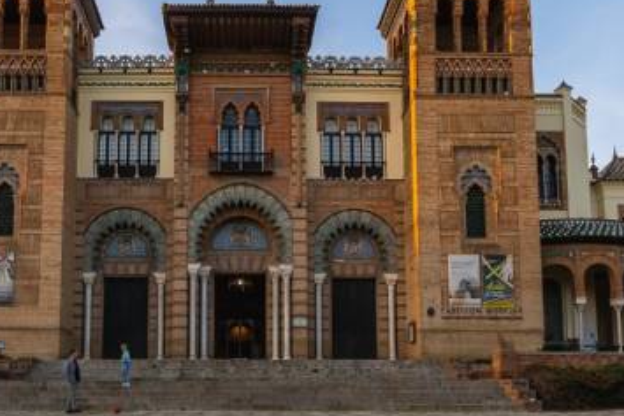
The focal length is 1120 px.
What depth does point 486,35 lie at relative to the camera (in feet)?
112

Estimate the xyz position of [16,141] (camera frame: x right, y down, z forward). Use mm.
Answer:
(-8624, -1941, 32261)

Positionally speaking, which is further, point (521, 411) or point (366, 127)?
point (366, 127)

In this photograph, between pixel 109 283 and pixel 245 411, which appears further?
pixel 109 283

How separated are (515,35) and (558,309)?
882 cm

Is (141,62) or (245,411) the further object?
(141,62)

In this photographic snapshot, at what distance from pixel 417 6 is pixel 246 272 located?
957 cm

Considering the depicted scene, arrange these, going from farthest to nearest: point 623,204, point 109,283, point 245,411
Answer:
1. point 623,204
2. point 109,283
3. point 245,411

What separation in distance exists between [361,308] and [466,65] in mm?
7975

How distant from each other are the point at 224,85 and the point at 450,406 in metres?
14.0

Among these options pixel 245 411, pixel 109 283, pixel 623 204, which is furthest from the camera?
pixel 623 204

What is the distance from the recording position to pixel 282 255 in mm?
34020

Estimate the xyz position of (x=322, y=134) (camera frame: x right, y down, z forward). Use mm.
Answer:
(326, -2313, 35071)

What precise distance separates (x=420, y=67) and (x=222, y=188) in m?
7.01

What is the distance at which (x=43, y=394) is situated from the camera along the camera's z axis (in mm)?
25118

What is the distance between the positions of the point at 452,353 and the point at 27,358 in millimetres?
11728

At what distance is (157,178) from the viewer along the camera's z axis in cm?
3431

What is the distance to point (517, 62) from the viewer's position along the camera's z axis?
111ft

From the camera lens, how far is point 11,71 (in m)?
32.8

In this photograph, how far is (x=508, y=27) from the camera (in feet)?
112

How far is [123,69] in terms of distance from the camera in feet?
115

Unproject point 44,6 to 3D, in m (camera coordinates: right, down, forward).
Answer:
(-8.16, -6.17, 33.58)

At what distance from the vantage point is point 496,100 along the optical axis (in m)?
33.5
